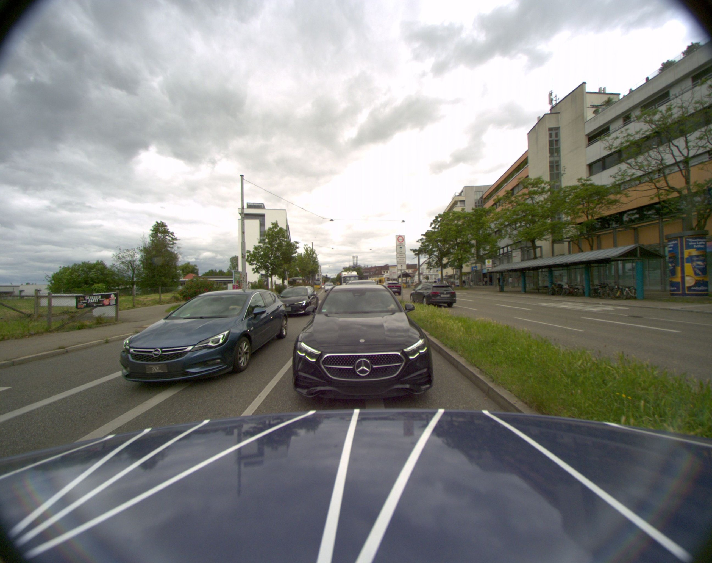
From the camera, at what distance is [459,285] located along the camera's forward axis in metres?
46.6

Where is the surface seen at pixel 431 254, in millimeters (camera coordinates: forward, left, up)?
(47221, -14038, 5553)

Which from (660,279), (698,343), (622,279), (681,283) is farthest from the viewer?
(622,279)

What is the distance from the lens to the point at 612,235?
26.6 m

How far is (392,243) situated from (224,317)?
1058 cm

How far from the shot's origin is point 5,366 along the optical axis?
17.7ft

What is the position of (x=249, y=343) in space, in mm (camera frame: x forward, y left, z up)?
(4797, 2071, -1131)

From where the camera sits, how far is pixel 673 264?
15315mm

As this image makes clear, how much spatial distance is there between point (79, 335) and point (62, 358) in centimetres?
318

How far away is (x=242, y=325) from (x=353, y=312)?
2.27 m

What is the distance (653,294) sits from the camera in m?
20.2

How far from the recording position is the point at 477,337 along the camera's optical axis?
5.38m

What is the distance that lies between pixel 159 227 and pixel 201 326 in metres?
61.9

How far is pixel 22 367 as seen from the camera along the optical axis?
5.41 metres

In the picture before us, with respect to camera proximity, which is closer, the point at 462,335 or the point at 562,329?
the point at 462,335

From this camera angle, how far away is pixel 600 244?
90.7 feet

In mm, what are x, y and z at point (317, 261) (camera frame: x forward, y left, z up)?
(56099, 9047, 5073)

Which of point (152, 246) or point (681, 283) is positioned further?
point (152, 246)

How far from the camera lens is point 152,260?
45.8 meters

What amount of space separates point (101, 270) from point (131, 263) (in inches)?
225

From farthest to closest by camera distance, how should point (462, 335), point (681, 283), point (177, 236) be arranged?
point (177, 236) > point (681, 283) > point (462, 335)

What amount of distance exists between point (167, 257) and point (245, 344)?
178 ft

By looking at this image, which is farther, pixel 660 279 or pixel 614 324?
pixel 660 279
